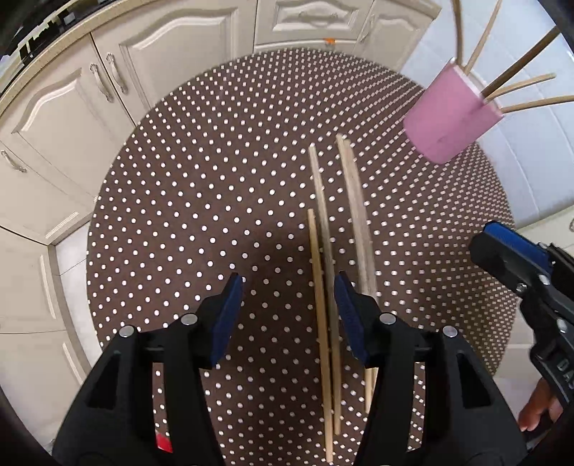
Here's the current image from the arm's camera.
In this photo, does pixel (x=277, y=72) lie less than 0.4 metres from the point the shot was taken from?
yes
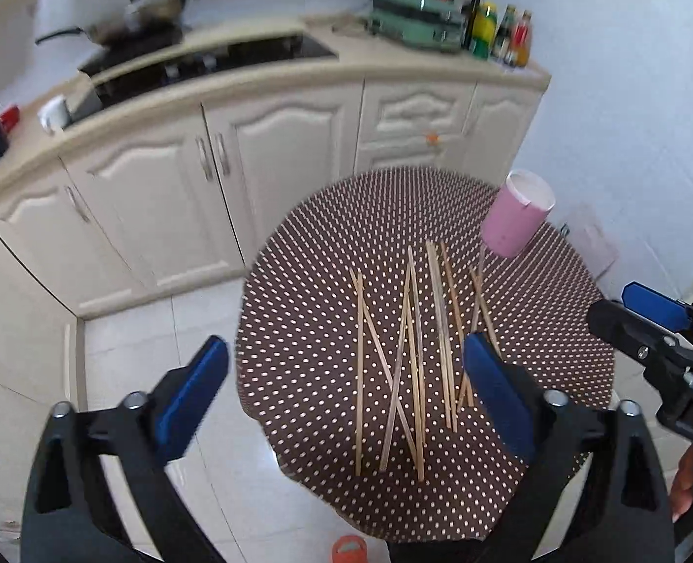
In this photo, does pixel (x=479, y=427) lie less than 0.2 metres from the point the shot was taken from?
no
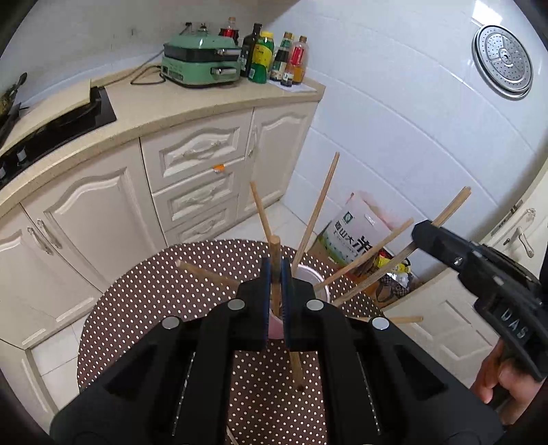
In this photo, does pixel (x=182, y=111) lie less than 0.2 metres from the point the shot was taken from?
no
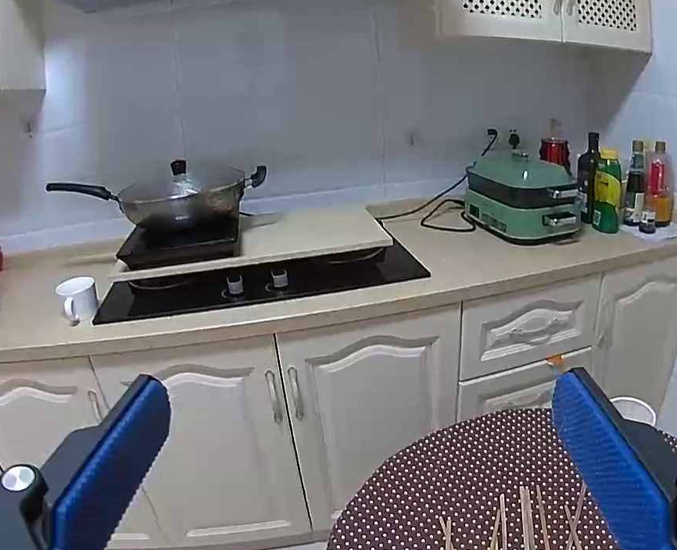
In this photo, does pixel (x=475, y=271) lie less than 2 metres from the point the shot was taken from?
yes
